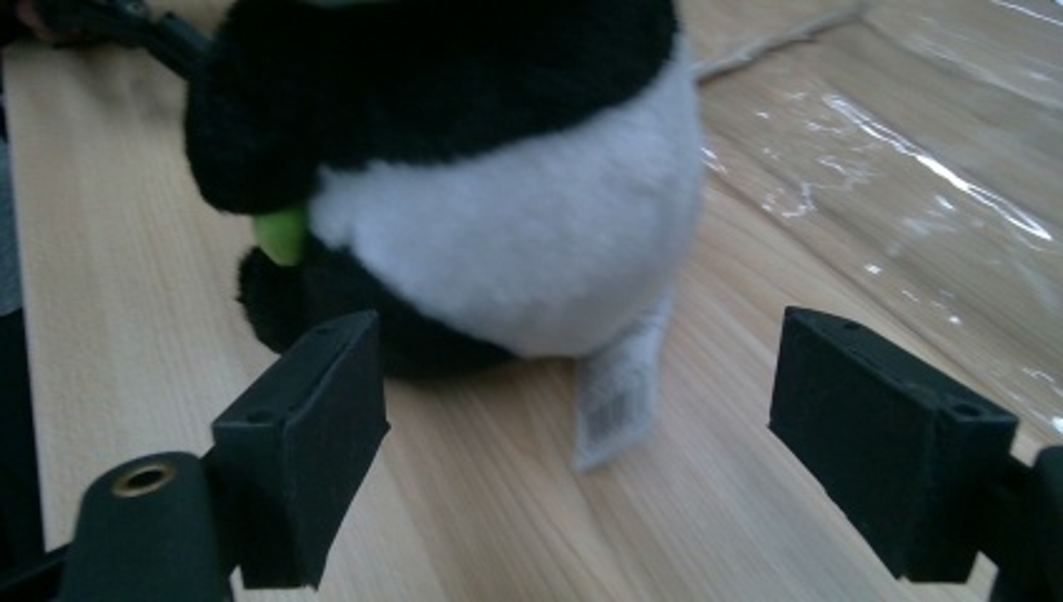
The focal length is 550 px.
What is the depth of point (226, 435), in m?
0.061
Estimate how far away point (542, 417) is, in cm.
16.7
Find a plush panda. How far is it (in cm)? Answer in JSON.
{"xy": [447, 144], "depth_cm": 12.1}
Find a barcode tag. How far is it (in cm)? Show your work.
Location: (617, 369)
Edge pixels: (578, 375), (655, 387)
Apparent span = √((655 - 578)² + (387 - 375)²) = 78 px
Physical span ≈ 2.5 cm
Depth = focal length · physical span / apparent span = 550 · 2.5 / 78 = 17.6 cm
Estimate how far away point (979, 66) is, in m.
0.311
